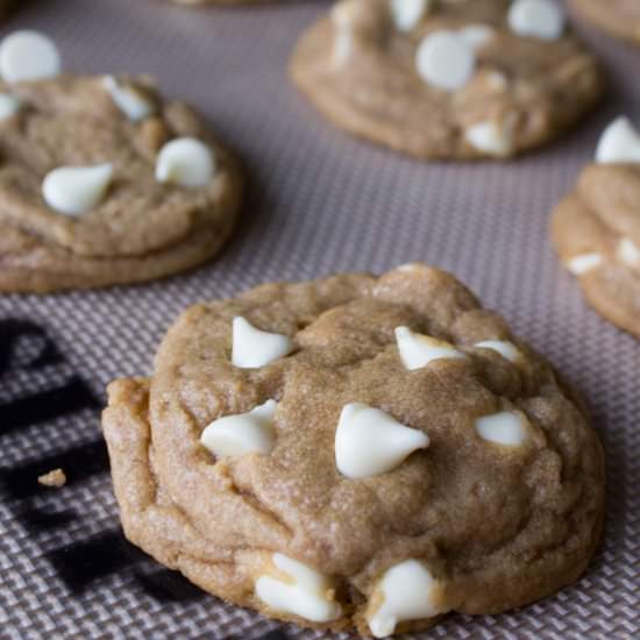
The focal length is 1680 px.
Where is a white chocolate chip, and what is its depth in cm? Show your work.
Location: (372, 441)
Opposite edges: (335, 441), (428, 442)
Size in the image = sqrt((428 - 335)**2 + (442 - 441)**2) = 93 px
Real size ~ 1.1 cm
Depth = focal length * real size / size in the image = 1680 * 1.1 / 93 = 19.9 cm
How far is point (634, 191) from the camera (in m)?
0.257
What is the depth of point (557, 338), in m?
0.252
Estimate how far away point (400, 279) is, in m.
0.234
